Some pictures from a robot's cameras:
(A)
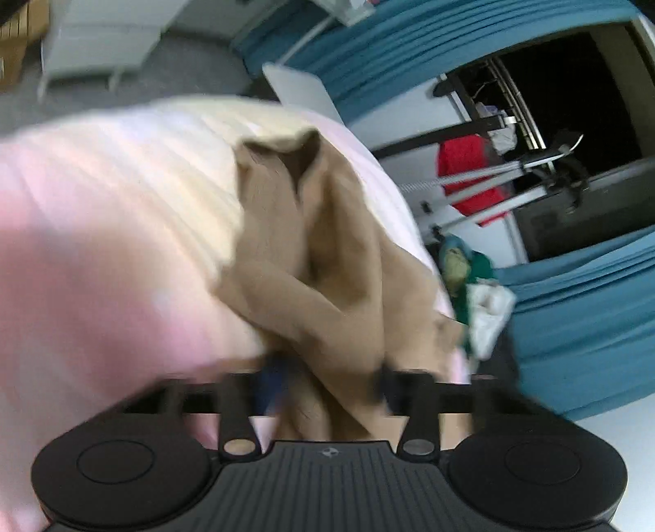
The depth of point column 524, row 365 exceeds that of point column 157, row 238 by one thousand four hundred eighty-eight millimetres.
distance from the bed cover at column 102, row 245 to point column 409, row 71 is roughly one thousand five hundred sixty-three millimetres
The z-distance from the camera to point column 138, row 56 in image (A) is six hundred nine millimetres.
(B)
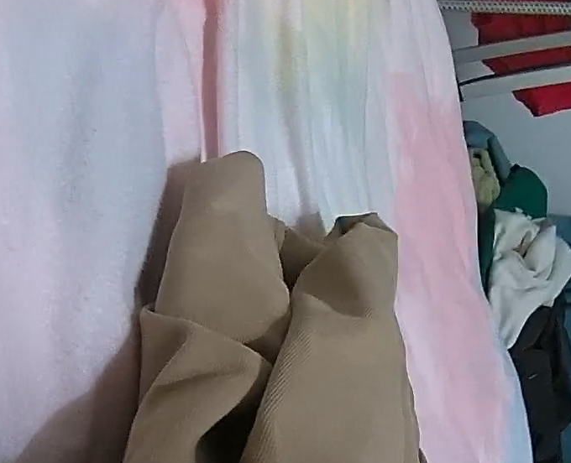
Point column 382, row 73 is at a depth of four hundred sixteen millimetres.
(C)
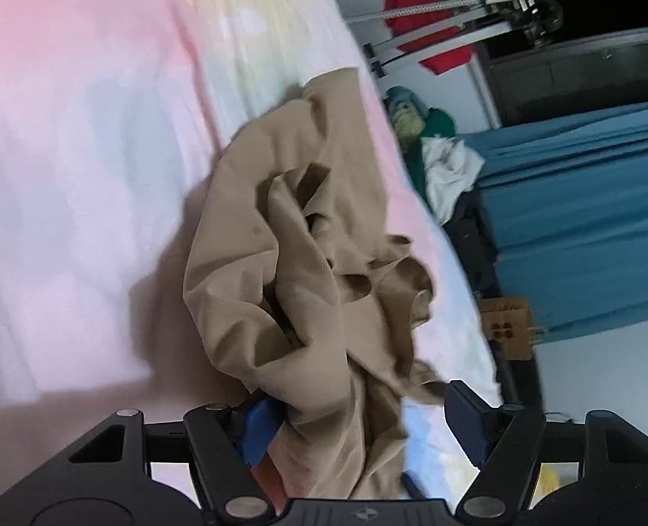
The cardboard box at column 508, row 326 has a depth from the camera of one thousand eight hundred eighty-three millimetres.
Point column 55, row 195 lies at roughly one hundred forty-two millimetres from the camera.
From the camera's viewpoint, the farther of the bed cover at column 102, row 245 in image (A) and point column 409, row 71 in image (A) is point column 409, row 71 in image (A).
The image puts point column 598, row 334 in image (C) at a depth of two thousand twelve millimetres.
